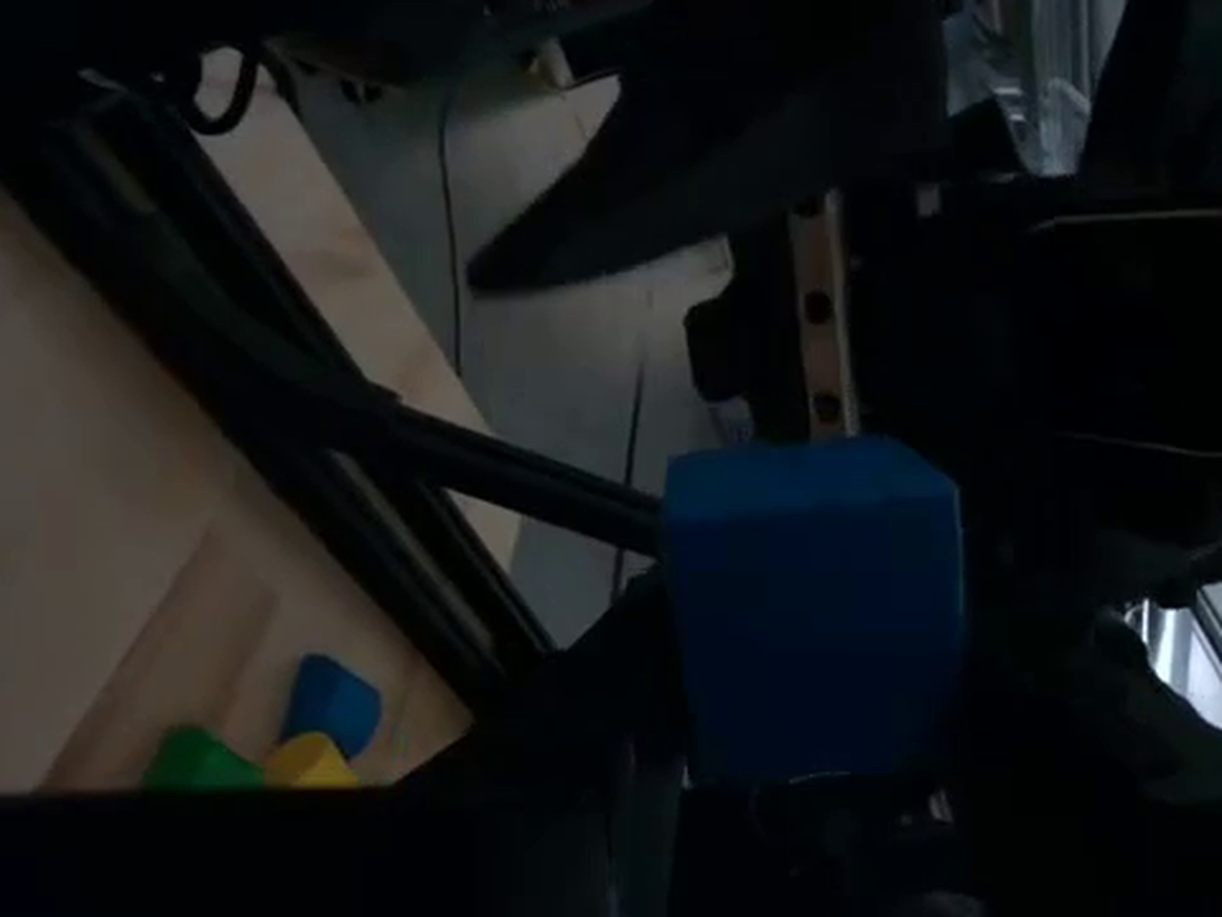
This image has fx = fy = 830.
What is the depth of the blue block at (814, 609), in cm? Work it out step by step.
Physical size ≈ 2.8 cm
Edges: (678, 618), (960, 600)
Apparent size = √((960 - 678)² + (618 - 600)²) = 283 px
Depth = focal length × physical size / apparent size = 830 × 2.8 / 283 = 8.2 cm
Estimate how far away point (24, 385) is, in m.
0.255
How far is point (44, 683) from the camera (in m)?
0.239
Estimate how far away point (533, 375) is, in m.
2.316
